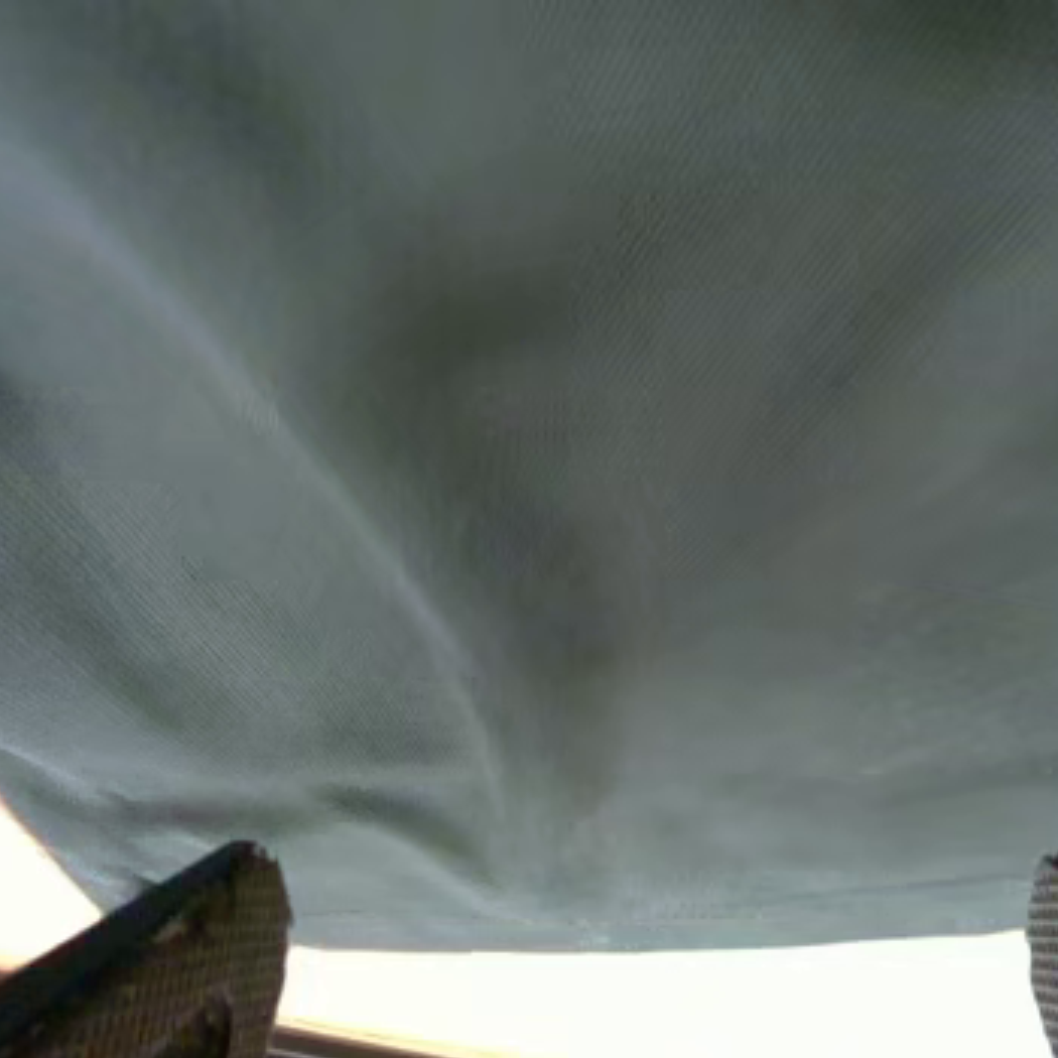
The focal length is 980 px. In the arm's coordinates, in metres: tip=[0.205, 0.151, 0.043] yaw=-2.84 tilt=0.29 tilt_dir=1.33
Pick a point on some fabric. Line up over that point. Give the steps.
Fabric: pixel (669, 470)
Spot straight below the gripper: (712, 568)
Offset right in the picture ≈ -0.006 m
Offset up in the picture ≈ 0.015 m
Picture right, in the arm's axes = (cos(yaw), sin(yaw)) = (cos(-2.84), sin(-2.84)) = (-0.955, -0.297)
Picture up, in the arm's axes = (-sin(yaw), cos(yaw)) = (0.297, -0.955)
Move = offset right · picture right + offset up · picture up = -0.006 · (-0.955, -0.297) + 0.015 · (0.297, -0.955) = (0.010, -0.013) m
New position = tip + move = (0.205, 0.151) + (0.010, -0.013) = (0.215, 0.138) m
Distance to move = √(0.010² + (-0.013)²) = 0.016 m
Lined up already (within 0.02 m)? 0.016 < 0.02, so yes
